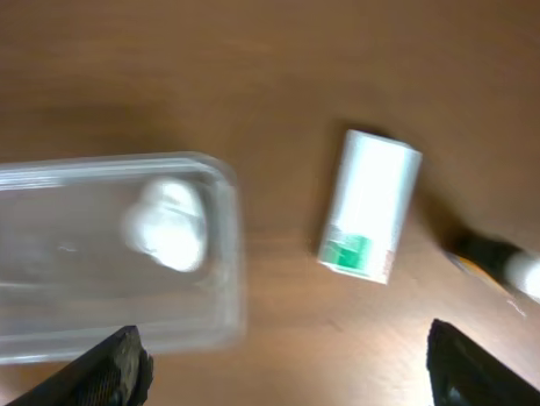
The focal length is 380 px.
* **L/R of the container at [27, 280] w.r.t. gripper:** left
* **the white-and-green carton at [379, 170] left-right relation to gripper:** right
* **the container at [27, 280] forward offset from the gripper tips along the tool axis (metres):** 0.220
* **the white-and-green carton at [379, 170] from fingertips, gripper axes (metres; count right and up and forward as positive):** (0.093, -0.036, 0.242)
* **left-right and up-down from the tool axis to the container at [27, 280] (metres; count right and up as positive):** (-0.232, -0.138)
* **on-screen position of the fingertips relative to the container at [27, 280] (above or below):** below
